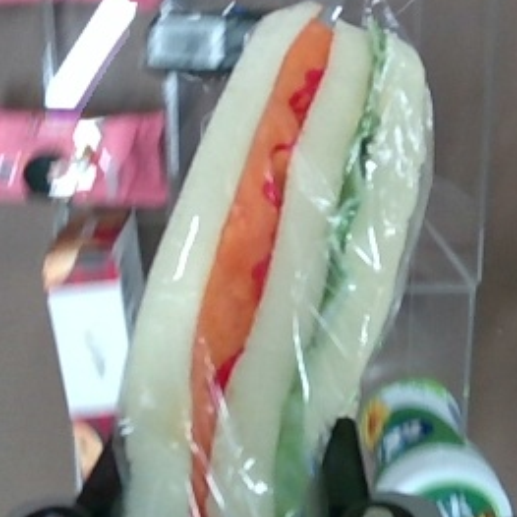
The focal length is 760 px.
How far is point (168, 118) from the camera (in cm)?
48.6
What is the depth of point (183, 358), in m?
0.134
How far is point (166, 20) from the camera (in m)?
0.340
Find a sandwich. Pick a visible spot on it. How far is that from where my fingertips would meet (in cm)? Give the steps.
Where the fingertips would meet: at (240, 452), depth ≈ 15.5 cm
Sandwich: at (268, 307), depth ≈ 13.9 cm
Forward = object depth - fingertip depth = 13.9 - 15.5 = -1.6 cm
Right of the fingertips ≈ 0.6 cm
Down from the fingertips ≈ -3.2 cm
Straight-line distance = √(forward² + right² + down²) = √((-1.6)² + 0.6² + (-3.2)²) = 3.6 cm
